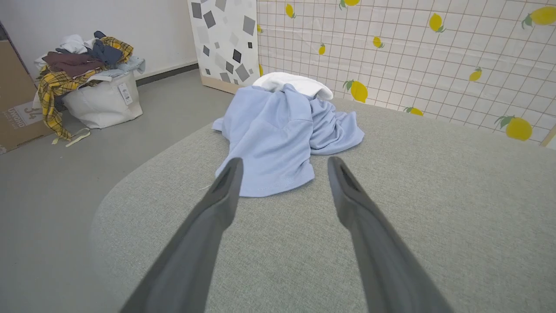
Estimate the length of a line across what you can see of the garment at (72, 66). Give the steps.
Physical size: about 9.8 cm
Opposite edges: (71, 76), (74, 53)
Apparent size = sqrt((74 - 71)^2 + (76 - 53)^2) = 23 px
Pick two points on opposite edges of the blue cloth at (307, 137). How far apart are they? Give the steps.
Physical size: about 21.0 cm
Opposite edges: (230, 143), (363, 134)
Apparent size = sqrt((363 - 230)^2 + (143 - 134)^2) = 133 px
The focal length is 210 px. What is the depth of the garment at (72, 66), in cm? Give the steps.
Distance = focal length * physical size / apparent size = 210 * 9.8 / 23 = 89.5 cm
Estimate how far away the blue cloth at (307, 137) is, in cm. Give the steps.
Distance = focal length * physical size / apparent size = 210 * 21.0 / 133 = 33.2 cm
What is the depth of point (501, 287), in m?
0.17
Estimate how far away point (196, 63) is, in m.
1.90
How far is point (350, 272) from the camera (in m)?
0.19
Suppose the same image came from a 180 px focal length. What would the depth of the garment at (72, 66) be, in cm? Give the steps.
Distance = focal length * physical size / apparent size = 180 * 9.8 / 23 = 76.7 cm
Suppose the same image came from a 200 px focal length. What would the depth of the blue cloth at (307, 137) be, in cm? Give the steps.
Distance = focal length * physical size / apparent size = 200 * 21.0 / 133 = 31.6 cm
